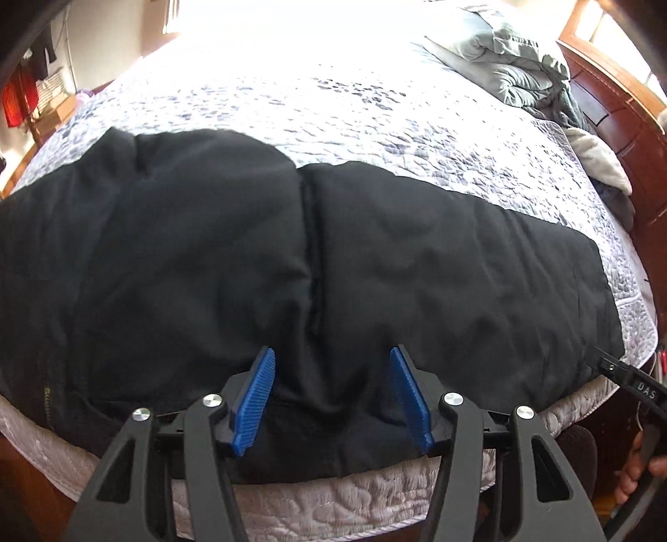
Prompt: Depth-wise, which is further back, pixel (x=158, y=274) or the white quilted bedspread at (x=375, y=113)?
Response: the white quilted bedspread at (x=375, y=113)

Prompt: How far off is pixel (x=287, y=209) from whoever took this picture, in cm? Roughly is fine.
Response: 15 cm

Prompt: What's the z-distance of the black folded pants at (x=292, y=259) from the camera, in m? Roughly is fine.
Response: 0.14 m

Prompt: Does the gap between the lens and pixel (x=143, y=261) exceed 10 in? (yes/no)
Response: no

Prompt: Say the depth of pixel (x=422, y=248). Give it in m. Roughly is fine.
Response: 0.17 m

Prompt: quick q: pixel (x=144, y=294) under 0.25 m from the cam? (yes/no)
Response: yes

